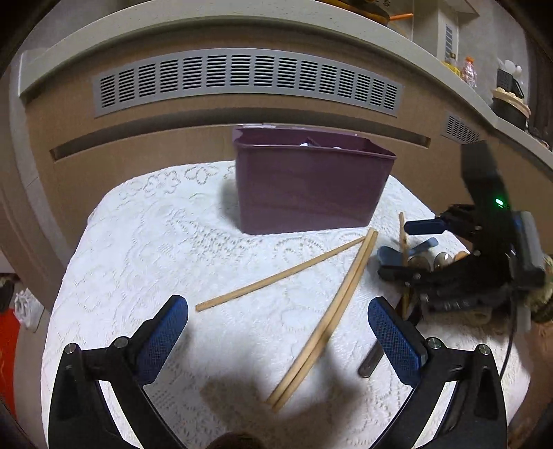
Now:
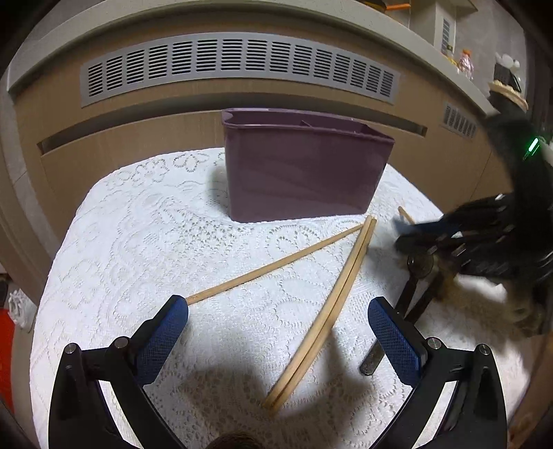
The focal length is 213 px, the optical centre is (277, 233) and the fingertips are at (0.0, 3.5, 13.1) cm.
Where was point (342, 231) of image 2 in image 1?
[345, 243]
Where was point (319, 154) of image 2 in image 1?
[323, 171]
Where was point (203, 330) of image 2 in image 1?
[213, 333]
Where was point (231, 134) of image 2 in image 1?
[240, 151]
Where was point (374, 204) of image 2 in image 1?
[377, 216]
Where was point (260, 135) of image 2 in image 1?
[268, 153]
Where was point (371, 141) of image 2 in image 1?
[372, 157]
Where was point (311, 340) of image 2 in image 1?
[313, 343]
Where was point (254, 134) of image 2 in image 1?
[263, 152]
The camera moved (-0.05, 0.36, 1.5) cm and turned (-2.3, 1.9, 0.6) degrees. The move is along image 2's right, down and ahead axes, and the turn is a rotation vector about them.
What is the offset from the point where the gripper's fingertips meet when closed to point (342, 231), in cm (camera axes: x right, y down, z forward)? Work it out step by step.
Same point in image 1: (345, 243)
Lens distortion: small
Without the rotation = (345, 243) rotated by (2.3, -1.9, -0.6) degrees = (337, 234)
Parallax in x = 337 - 342 = -5 px, too small to triangulate
Estimated depth ≈ 23.1 cm
Right of the camera ≈ 7.3 cm
Down from the camera ≈ -0.2 cm
From the fingertips = (right, down, depth) - fingertips = (7.3, -0.2, 23.1) - (0.0, 3.5, 13.1) = (7.3, -3.7, 10.0) cm
Between the fingers? no
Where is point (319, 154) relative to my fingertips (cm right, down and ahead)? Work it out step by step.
Same point in image 1: (323, 171)
Lens distortion: small
Without the rotation = (323, 171) rotated by (2.3, -1.9, -0.6) degrees = (315, 162)
Parallax in y = 162 - 154 = 8 px, too small to triangulate
Estimated depth ≈ 18.7 cm
Right of the camera ≈ 3.9 cm
Down from the camera ≈ -7.4 cm
From the fingertips = (right, down, depth) - fingertips = (3.9, -7.4, 18.7) - (0.0, 3.5, 13.1) = (3.9, -10.9, 5.6) cm
Between the fingers? no
